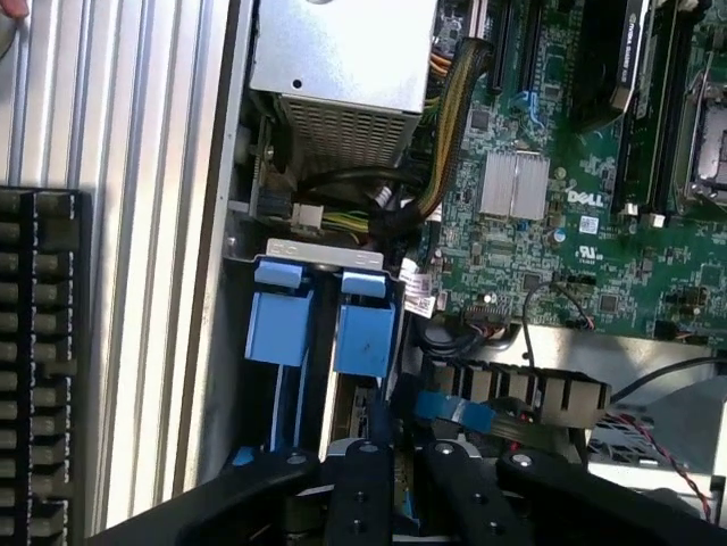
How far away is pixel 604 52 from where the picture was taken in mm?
259

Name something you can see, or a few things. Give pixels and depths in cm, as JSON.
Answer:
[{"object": "disk", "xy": [366, 338], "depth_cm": 17.3}]

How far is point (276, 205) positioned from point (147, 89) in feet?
0.690

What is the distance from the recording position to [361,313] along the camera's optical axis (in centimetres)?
17.2

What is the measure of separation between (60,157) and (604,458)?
407 millimetres

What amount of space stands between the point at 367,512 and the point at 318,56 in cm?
14.5

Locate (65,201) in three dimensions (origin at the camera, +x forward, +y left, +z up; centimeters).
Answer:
(29.4, 19.7, 5.0)

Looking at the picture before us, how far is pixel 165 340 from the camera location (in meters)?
0.331

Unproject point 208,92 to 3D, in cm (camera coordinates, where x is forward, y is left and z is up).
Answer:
(32.3, 11.2, 13.5)

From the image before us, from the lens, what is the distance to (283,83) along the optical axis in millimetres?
158

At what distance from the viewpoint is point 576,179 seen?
0.315m

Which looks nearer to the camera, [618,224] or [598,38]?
[598,38]

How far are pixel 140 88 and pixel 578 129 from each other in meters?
0.305

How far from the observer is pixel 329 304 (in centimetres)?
20.3

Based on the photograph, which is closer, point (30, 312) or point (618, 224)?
point (30, 312)

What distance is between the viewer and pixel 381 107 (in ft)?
0.528

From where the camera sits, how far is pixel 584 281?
311 mm

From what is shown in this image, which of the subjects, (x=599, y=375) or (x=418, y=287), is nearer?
(x=418, y=287)
